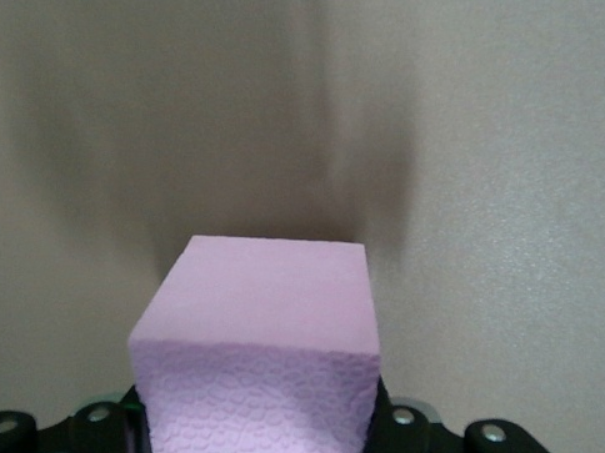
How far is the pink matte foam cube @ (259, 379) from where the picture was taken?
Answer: 114 millimeters.
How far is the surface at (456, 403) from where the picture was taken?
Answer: 191 millimeters.
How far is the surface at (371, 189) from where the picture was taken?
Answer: 170 millimeters.
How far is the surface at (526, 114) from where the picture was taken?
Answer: 154 millimeters.
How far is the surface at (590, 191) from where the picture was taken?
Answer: 158 millimeters.
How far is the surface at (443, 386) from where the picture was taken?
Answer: 190 millimeters.
